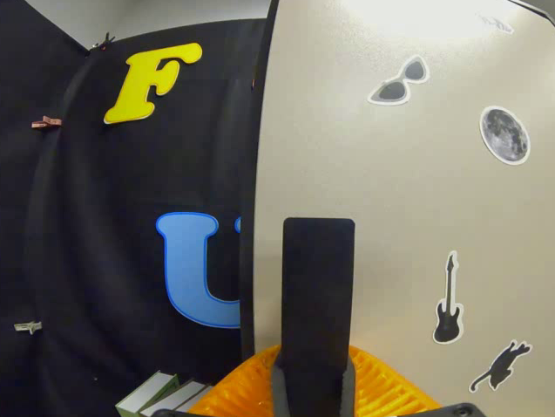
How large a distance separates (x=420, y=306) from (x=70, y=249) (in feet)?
2.915

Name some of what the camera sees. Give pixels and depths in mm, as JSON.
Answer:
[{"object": "black door handle", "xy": [317, 316], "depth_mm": 103}]

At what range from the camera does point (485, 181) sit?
5.49 inches

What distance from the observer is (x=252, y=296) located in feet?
0.496

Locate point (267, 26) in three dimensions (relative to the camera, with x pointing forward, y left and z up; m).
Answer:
(0.178, 0.013, 0.163)

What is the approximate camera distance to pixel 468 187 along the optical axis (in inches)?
5.57

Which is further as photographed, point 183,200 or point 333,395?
point 183,200

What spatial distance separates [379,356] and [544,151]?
20.1 centimetres

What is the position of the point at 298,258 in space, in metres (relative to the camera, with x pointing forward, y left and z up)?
(0.107, -0.008, -0.022)

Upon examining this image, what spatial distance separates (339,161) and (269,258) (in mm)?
73

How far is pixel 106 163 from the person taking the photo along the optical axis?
681 mm

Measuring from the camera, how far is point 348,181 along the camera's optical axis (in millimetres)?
153

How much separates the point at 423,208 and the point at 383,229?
0.028 metres

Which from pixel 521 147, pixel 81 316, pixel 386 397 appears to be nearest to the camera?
pixel 386 397

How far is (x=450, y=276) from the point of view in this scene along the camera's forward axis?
138 mm

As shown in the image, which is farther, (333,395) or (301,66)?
(301,66)

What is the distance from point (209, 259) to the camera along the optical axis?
637 millimetres

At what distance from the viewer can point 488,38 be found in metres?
0.147
